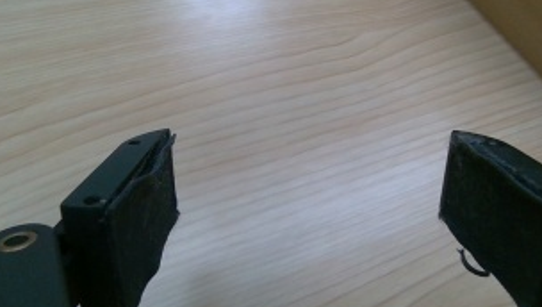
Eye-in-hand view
> Tell me the distance between the camera and the spot at (x=517, y=20). (in centimetres)
19.7cm
> Tell me the distance between the camera and the spot at (x=282, y=161). (in centimetres)
16.2cm
> Tell me the distance between the camera and the spot at (x=321, y=282). (in centimetres)
13.8cm
> Tell me the distance between the camera and the spot at (x=323, y=104). (in centimetres)
17.9cm
> Tell me the distance between the camera and the spot at (x=163, y=47). (in centimetres)
19.2cm
> Tell me the distance between the camera and the spot at (x=498, y=50). (in centimetres)
20.3cm
